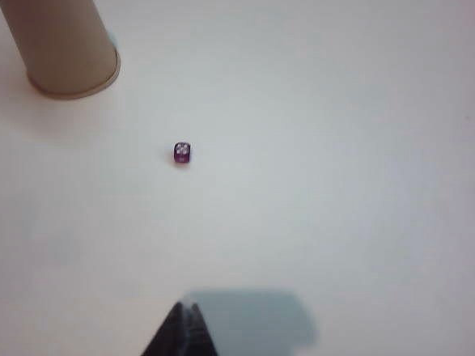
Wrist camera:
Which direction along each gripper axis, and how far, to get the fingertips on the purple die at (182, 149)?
Left 0.023 m / down 0.054 m / forward 0.176 m.

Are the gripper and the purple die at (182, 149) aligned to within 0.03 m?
No.

